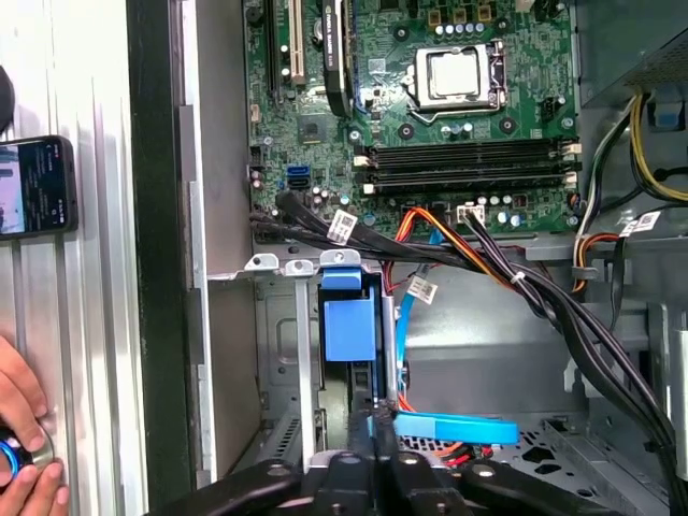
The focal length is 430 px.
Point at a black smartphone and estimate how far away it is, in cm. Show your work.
Location: (36, 186)
Endpoints: (33, 137), (39, 234)
Size in pixels = √((39 − 33)² + (234 − 137)²) = 97 px
True size ≈ 7.9 cm
Depth = focal length × true size ÷ size in pixels = 430 × 7.9 ÷ 97 = 35.0 cm
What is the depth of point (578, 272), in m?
0.287
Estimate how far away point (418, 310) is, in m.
0.335
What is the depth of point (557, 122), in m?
0.311
